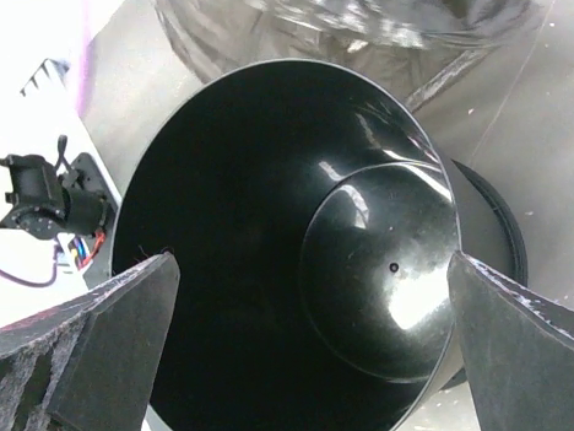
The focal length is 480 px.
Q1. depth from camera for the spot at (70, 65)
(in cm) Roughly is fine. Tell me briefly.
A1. The spot at (70, 65) sits 81 cm from the camera.

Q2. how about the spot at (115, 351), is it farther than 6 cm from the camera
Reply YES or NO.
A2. YES

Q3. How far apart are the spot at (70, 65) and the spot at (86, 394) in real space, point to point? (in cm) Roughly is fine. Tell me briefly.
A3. Taking depth into account, the spot at (70, 65) and the spot at (86, 394) are 83 cm apart.

